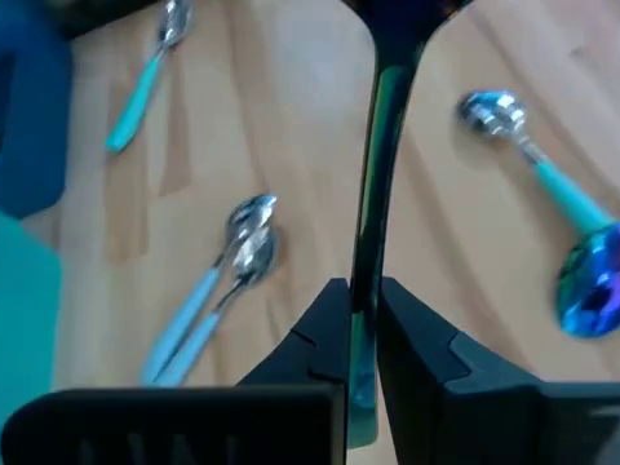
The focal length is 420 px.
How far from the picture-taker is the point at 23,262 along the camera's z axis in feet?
1.03

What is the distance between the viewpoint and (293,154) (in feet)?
1.12

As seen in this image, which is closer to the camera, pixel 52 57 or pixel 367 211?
pixel 367 211

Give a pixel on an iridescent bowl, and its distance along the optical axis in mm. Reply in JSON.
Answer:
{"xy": [614, 274], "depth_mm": 216}

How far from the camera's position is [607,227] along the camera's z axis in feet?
0.75

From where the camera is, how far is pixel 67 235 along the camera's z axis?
0.38 m

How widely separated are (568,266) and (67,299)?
35.9 centimetres

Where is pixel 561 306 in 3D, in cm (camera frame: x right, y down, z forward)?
(14.2, 4.2, 22.9)

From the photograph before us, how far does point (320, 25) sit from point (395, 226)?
0.767 ft

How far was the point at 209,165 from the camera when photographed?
0.36 meters

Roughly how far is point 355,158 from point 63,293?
10.04 inches

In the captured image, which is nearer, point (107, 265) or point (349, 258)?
point (349, 258)

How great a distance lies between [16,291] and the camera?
298 mm

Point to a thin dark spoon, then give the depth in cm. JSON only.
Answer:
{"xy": [370, 168], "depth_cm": 8.3}

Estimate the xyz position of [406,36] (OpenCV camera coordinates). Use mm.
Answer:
(16, -33, 69)

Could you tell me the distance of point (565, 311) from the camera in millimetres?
226

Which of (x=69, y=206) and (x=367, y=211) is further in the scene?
(x=69, y=206)

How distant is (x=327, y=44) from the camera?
0.39 metres

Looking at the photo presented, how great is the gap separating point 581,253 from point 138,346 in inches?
11.52
